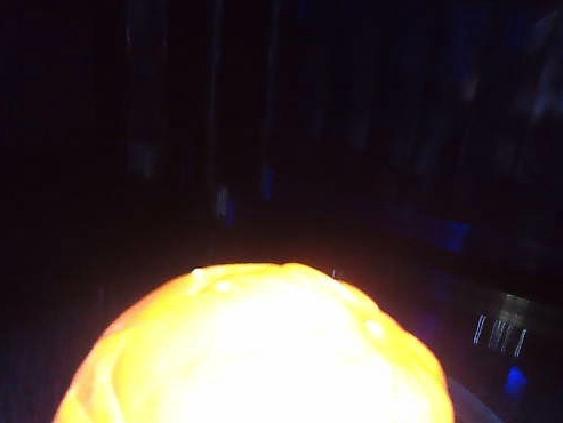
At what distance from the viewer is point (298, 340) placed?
84 millimetres

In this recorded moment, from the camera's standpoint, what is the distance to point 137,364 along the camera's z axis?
0.083 meters

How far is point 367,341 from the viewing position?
8.8cm

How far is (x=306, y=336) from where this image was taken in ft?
0.278

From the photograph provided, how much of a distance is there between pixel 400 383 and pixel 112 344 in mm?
48

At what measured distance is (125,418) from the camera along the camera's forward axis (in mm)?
78

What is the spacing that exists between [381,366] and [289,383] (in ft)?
0.054

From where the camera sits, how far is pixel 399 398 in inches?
3.19

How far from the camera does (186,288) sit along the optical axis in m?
0.097

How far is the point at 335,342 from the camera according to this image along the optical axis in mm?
85

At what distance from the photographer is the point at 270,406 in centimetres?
7.6

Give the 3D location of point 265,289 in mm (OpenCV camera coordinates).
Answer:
(-3, 14, 93)

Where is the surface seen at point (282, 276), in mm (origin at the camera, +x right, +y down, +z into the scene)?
(0, 12, 97)

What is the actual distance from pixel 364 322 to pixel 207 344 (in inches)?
1.11

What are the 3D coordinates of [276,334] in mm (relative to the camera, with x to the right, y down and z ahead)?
(-1, 20, 84)
